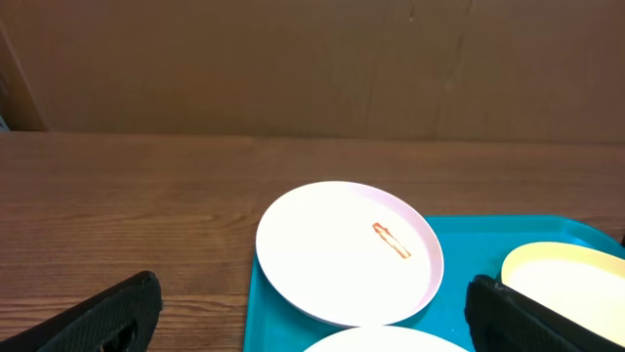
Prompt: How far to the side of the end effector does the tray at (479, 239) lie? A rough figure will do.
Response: From here, 0.20 m to the right.

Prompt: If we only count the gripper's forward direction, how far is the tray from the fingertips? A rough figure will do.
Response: 0.23 m.

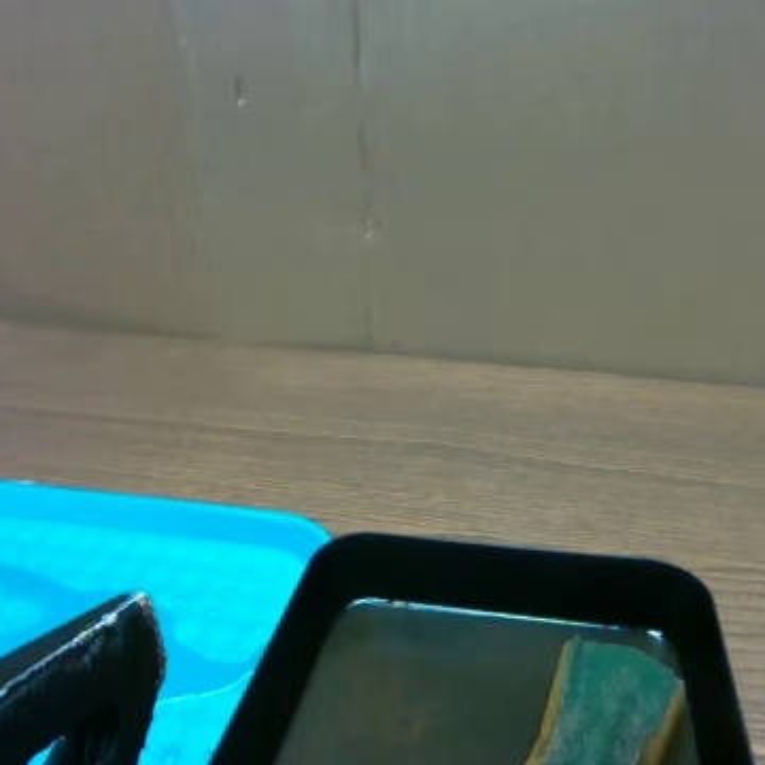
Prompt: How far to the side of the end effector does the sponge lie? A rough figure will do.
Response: From here, 0.05 m to the right.

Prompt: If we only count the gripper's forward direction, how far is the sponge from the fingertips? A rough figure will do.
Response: 0.12 m.

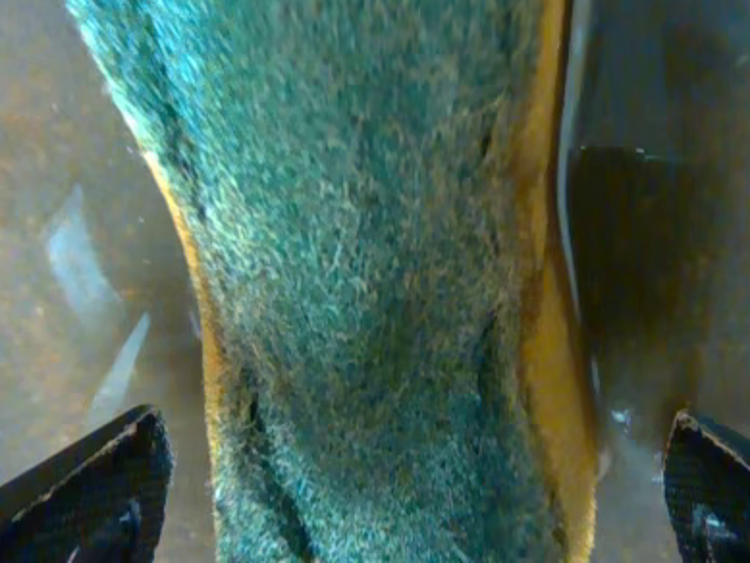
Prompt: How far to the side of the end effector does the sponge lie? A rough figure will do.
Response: From here, 0.01 m to the left.

